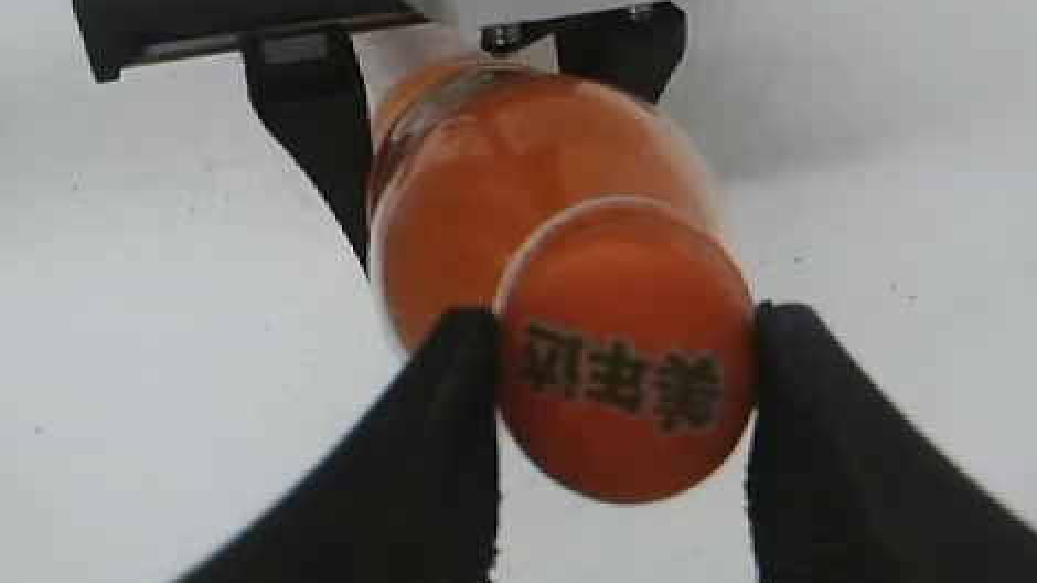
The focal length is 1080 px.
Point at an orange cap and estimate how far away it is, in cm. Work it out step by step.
Location: (623, 305)
Endpoints: (504, 351), (751, 351)
Span in the image = 751 − 504 = 247 px
Actual span ≈ 2.5 cm
Depth = focal length × actual span ÷ span in the image = 1080 × 2.5 ÷ 247 = 10.9 cm
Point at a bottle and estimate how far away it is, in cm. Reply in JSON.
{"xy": [594, 168], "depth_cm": 15.8}
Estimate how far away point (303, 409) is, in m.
0.344
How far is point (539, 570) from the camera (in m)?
0.368
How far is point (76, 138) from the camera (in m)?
0.321
